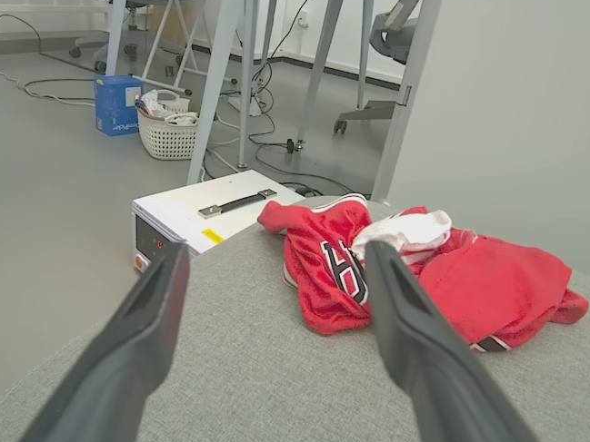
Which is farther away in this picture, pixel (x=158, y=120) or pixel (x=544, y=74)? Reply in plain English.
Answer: My answer is pixel (x=158, y=120).
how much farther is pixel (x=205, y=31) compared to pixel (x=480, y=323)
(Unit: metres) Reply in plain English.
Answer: Close to 2.70 meters.
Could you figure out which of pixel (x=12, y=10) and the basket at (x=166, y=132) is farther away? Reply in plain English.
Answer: Probably pixel (x=12, y=10).
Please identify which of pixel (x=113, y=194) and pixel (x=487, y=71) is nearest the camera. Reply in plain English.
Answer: Pixel (x=487, y=71) is nearer.
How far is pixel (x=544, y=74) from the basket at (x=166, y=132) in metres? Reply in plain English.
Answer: Estimated: 1.08 meters.
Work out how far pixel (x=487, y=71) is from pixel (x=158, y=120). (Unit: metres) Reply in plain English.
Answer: That's roughly 1.02 meters.
